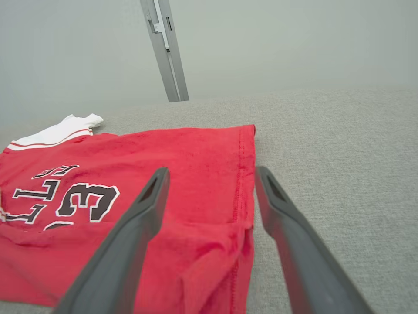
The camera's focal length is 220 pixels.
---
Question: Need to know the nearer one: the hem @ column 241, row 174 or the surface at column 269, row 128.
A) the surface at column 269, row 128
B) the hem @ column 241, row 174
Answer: B

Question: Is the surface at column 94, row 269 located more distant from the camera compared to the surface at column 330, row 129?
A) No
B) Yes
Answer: A

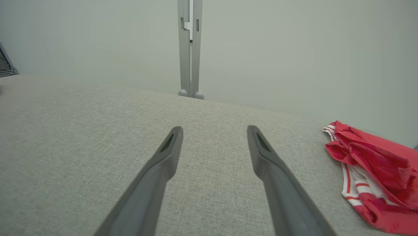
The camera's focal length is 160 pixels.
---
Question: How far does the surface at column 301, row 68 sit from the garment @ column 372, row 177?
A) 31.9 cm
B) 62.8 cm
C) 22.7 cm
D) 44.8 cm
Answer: D

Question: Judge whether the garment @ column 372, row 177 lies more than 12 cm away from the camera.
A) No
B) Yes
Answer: B

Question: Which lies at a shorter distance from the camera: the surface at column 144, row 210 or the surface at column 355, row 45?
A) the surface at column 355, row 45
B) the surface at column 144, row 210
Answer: B

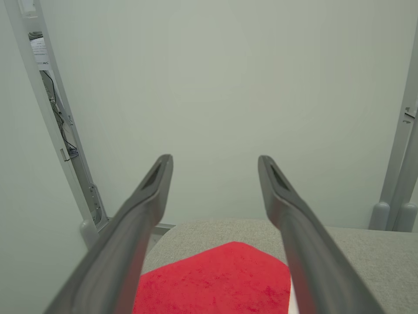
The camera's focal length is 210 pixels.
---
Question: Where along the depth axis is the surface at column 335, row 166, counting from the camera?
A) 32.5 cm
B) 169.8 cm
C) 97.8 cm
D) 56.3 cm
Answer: D

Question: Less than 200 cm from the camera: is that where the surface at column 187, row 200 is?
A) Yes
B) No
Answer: A

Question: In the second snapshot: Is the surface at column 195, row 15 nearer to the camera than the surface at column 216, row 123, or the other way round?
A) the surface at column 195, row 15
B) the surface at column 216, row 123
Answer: B

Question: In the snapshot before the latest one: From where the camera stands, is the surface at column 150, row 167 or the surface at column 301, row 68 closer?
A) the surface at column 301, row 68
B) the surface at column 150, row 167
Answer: B

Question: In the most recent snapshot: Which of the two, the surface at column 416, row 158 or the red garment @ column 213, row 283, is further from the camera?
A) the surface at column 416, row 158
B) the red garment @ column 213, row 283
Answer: A

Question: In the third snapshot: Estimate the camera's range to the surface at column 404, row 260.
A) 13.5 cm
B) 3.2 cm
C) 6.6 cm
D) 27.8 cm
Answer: D

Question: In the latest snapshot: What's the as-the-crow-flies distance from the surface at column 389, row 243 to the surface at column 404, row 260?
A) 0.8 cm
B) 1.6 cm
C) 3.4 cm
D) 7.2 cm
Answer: C

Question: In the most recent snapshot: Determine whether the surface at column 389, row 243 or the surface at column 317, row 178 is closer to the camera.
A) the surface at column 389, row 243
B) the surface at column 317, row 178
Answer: A

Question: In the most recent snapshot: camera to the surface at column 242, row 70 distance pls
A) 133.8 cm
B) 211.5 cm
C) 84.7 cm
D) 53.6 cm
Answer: D

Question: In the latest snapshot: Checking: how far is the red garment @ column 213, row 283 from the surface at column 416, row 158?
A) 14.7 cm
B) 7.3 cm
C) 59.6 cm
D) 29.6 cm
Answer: C

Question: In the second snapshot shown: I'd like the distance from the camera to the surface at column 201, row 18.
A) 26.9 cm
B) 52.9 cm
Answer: B

